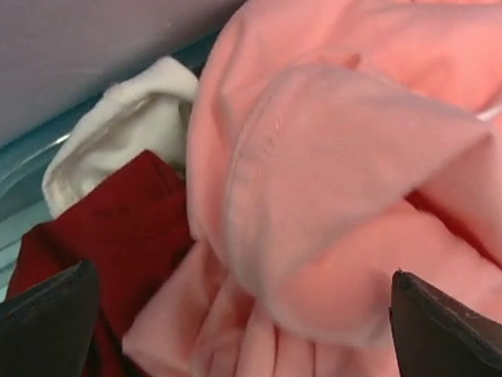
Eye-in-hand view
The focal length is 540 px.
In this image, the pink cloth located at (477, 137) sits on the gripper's right.
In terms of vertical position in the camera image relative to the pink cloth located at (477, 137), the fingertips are further down.
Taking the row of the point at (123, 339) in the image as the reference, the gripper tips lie above it.
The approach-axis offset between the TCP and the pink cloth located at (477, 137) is 0.024 meters.
